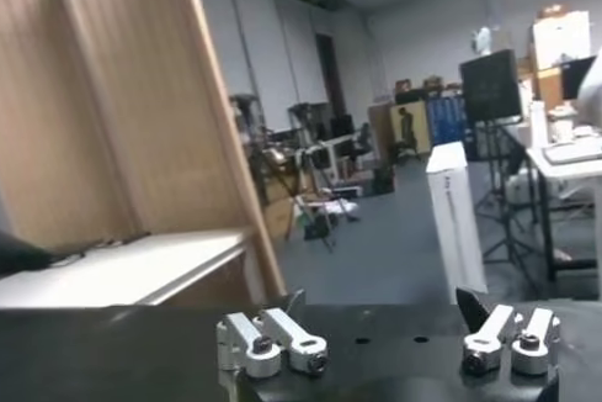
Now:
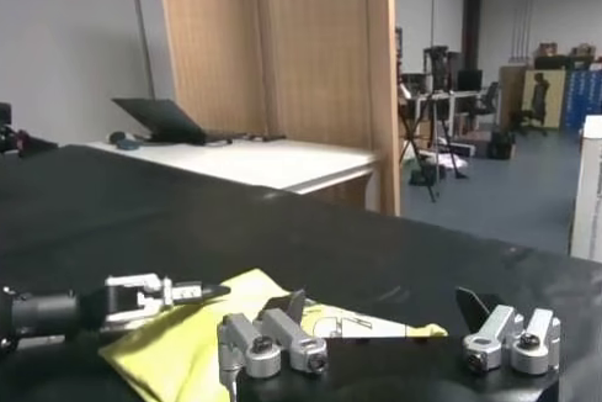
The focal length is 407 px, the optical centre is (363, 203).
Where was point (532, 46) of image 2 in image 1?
[390, 85]
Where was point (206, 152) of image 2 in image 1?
[52, 275]
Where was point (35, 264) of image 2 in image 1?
out of view
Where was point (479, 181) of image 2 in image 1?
[368, 221]
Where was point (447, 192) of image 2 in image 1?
[341, 240]
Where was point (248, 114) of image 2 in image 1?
[106, 215]
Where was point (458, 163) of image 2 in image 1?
[348, 206]
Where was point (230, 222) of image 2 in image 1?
[66, 366]
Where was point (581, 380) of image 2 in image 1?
out of view
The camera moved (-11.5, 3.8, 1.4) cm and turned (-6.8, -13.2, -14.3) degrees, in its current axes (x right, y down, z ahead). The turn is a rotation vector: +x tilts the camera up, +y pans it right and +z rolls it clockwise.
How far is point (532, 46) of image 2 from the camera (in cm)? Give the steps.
In image 1: (390, 85)
Lens distortion: small
Corrected for the turn = (390, 85) rotated by (6.8, 13.2, 14.3) degrees = (528, 47)
Parallax in x = 528 - 532 = -4 px, too small to triangulate
Estimated depth: about 680.9 cm
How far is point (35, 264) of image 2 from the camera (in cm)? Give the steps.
In image 1: out of view, so can't triangulate
Estimated depth: about 60.6 cm
